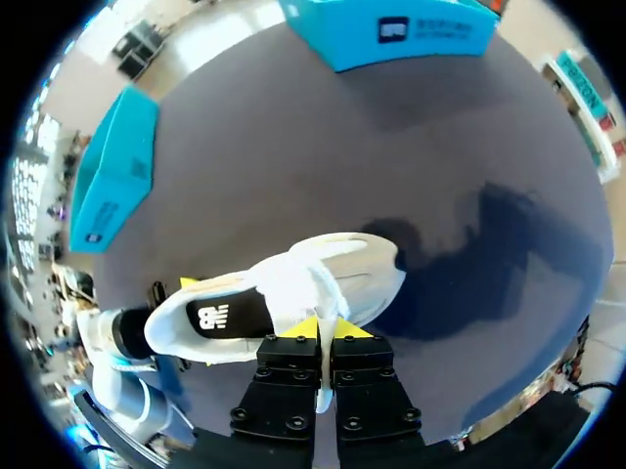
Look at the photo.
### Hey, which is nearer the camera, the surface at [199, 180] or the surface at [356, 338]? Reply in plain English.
Of the surface at [199, 180] and the surface at [356, 338], the shallower in depth is the surface at [356, 338].

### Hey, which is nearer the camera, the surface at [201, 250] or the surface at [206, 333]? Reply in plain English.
Of the surface at [201, 250] and the surface at [206, 333], the shallower in depth is the surface at [206, 333].

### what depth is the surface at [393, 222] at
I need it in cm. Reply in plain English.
The surface at [393, 222] is at a depth of 22.5 cm.

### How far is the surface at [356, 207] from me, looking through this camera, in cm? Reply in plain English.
From the viewpoint of this photo, the surface at [356, 207] is 23.3 cm away.

